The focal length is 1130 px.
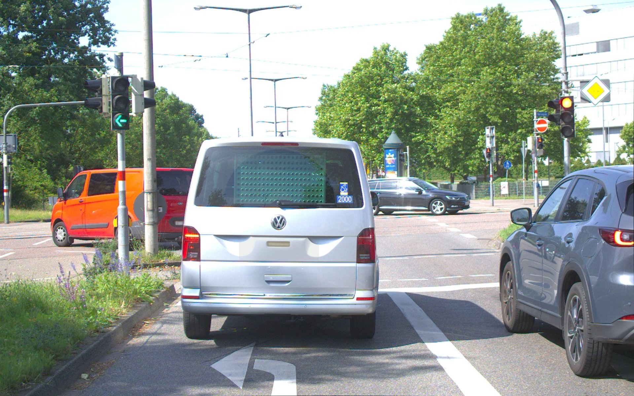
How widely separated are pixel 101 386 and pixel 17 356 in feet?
2.25

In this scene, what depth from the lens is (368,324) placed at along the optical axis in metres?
10.4

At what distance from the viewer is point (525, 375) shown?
9.05 metres

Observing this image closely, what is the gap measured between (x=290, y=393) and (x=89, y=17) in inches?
2541

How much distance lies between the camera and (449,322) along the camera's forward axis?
40.6ft

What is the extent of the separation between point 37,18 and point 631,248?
60.8 metres

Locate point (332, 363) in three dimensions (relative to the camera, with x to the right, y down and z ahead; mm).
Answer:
(150, 1416, 9486)

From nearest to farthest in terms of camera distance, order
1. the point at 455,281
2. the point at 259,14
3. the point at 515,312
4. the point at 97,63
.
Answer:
the point at 515,312 → the point at 455,281 → the point at 259,14 → the point at 97,63

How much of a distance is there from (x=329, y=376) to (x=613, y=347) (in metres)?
2.24

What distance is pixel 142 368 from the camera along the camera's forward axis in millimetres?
9186

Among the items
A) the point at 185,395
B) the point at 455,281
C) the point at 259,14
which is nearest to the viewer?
the point at 185,395

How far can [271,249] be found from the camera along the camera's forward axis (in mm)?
9857

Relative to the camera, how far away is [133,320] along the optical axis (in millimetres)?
11326

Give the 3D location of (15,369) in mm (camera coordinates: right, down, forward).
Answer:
(-1989, 1159, 7521)

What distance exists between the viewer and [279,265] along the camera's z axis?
32.4ft

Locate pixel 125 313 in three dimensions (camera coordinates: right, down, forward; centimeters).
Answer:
(-190, 120, 1137)

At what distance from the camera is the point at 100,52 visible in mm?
71038

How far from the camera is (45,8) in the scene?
71146 mm

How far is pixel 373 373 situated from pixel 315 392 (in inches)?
40.5

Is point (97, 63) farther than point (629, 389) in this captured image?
Yes

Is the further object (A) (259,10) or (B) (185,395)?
(A) (259,10)

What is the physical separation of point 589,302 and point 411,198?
35146 mm

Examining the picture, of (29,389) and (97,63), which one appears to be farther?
(97,63)
